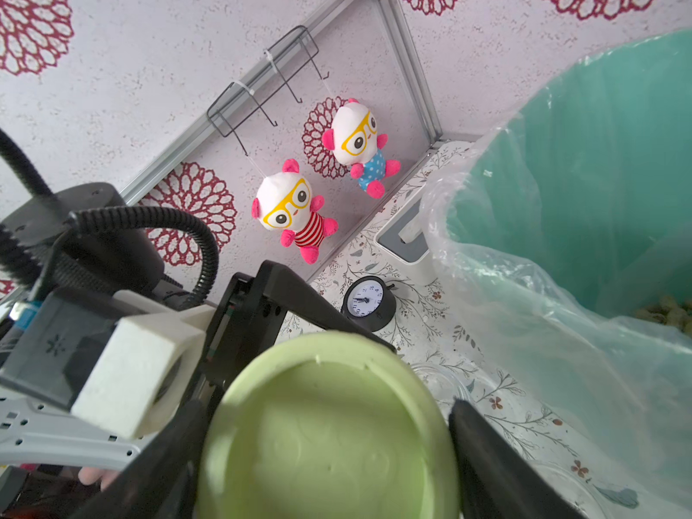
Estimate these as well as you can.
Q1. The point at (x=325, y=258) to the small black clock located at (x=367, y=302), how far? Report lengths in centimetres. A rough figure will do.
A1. 22

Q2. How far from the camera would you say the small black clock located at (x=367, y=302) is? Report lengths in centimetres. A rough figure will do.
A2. 51

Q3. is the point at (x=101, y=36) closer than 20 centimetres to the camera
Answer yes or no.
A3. No.

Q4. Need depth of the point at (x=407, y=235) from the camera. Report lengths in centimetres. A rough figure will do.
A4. 50

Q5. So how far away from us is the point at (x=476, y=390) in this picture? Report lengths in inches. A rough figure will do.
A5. 15

